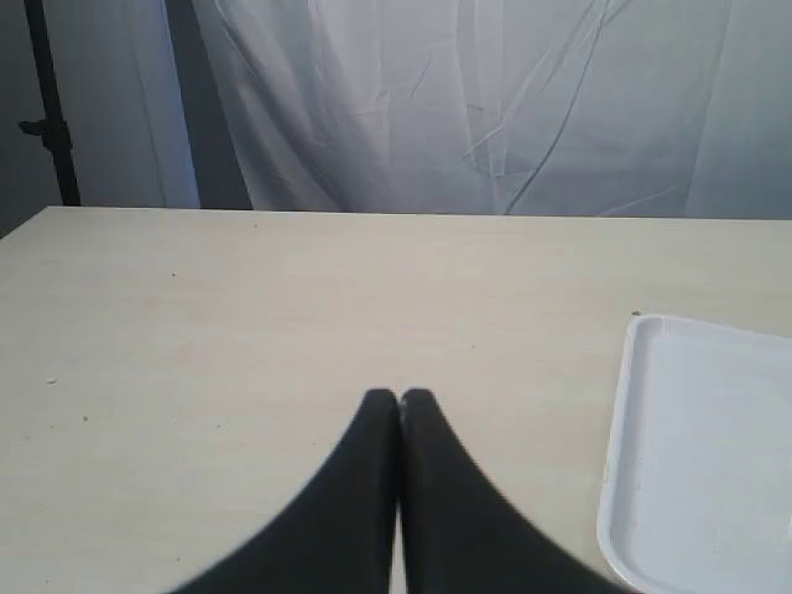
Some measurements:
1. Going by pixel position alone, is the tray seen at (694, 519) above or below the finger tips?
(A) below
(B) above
A
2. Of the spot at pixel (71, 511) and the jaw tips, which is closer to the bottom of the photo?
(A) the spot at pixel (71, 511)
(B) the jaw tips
A
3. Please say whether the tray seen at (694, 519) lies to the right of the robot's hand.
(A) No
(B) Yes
B
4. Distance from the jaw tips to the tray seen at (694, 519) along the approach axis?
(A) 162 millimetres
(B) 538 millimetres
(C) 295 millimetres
A
